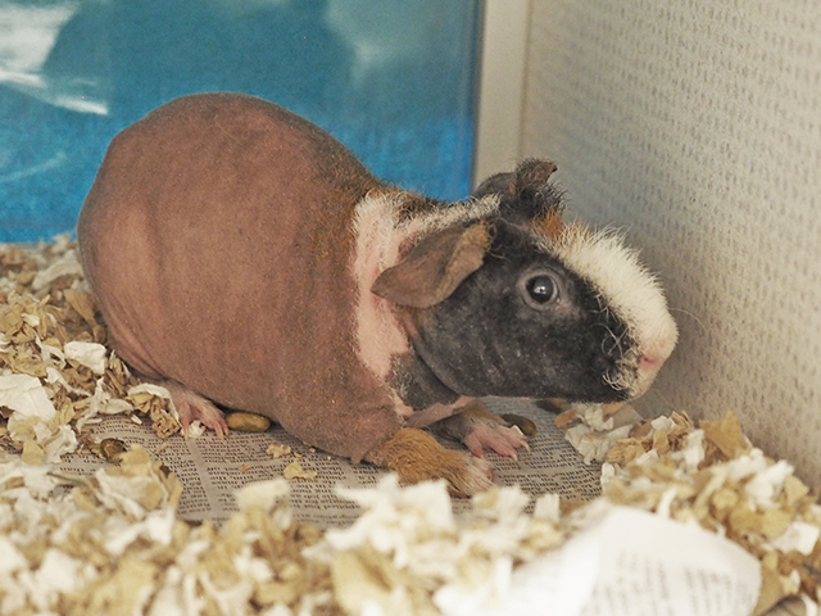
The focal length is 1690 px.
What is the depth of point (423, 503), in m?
0.538
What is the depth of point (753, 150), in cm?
62.3
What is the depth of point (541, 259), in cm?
61.8
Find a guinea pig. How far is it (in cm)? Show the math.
Location: (354, 289)
Edges: (82, 222), (662, 361)
Apparent size = sqrt((662 - 82)**2 + (361 - 222)**2) = 596 px
True size ~ 23.0 cm
Distance from the camera = focal length * true size / apparent size = 1690 * 23.0 / 596 = 65.2 cm
